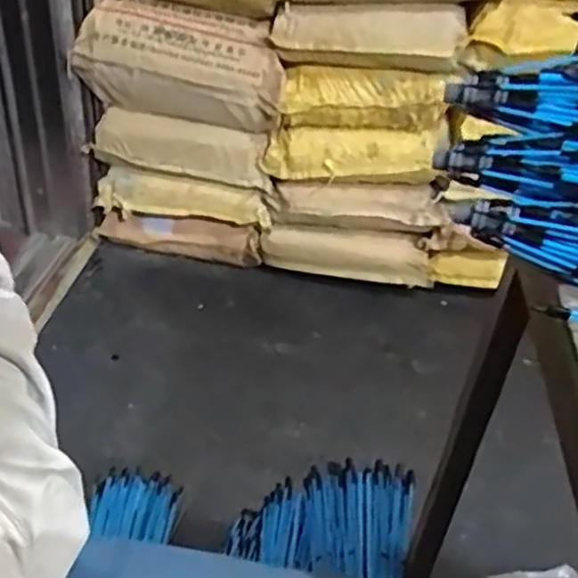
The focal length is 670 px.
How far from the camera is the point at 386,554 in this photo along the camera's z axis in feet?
2.622

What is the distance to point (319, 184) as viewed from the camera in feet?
4.957

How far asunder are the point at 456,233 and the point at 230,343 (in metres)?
0.572

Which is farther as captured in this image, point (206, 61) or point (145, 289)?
point (145, 289)

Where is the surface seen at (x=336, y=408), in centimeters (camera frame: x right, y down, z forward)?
(9.3, 23.8, 133.8)

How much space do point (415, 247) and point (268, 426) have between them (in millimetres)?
551

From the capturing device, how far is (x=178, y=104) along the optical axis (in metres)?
1.458

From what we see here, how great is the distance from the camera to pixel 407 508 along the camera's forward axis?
0.832 metres

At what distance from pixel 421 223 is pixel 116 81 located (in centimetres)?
74.2

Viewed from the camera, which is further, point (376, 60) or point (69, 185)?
point (69, 185)

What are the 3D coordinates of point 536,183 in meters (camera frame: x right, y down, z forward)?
(0.147, -0.063, 0.411)

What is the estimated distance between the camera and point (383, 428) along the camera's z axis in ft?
4.264

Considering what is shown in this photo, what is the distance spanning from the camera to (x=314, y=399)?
4.454 ft

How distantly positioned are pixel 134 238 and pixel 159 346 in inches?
13.20

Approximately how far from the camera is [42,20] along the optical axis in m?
1.376

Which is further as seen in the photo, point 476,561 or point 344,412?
point 344,412

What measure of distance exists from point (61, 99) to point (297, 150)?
21.32 inches

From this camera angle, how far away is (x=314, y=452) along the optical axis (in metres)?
1.275

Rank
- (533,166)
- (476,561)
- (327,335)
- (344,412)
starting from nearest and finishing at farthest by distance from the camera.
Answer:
1. (533,166)
2. (476,561)
3. (344,412)
4. (327,335)

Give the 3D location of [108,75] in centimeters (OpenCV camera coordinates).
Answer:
(-38.7, -45.7, 141.6)

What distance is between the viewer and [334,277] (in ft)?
5.205

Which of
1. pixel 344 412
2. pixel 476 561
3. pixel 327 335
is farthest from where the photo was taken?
pixel 327 335

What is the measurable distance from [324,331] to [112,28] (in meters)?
0.776
